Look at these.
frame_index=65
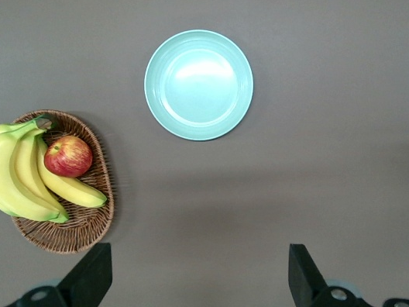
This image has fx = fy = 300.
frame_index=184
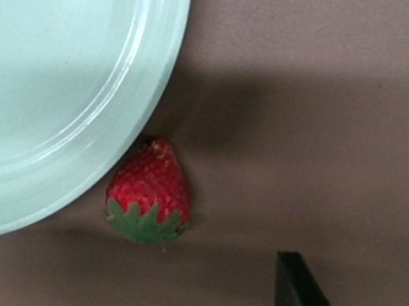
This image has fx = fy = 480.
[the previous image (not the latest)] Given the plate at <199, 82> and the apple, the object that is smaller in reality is the apple.
